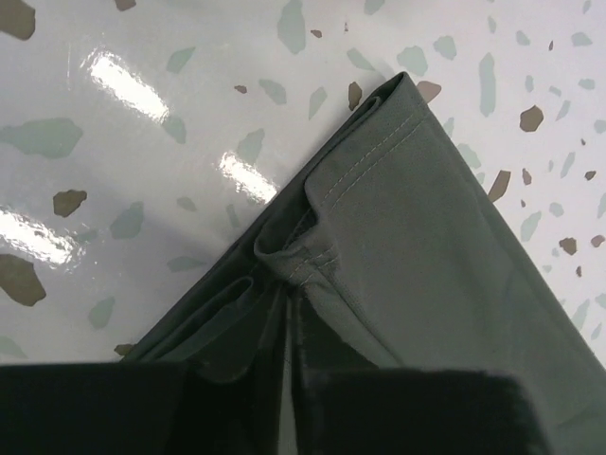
[request] Camera view: the shirt at [417, 218] left or right of the gripper?
[reply] right
[request] How far must I push the gripper forward so the fingertips line up with the shirt at [417, 218]? Report lengths in centimetres.
[reply] 5.0
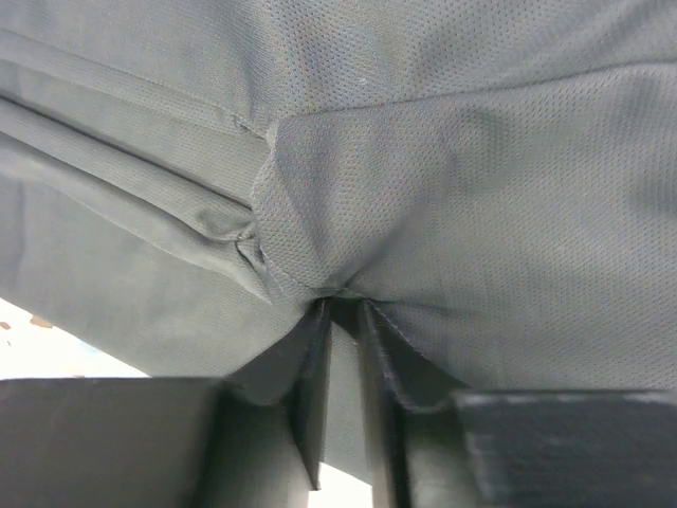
[request] Camera view: the shirt at [476, 159] left or right of the gripper?
[reply] right
[request] How far must I push the gripper forward so the fingertips line up with the shirt at [476, 159]? Report lengths in centimetres.
[reply] 2.2
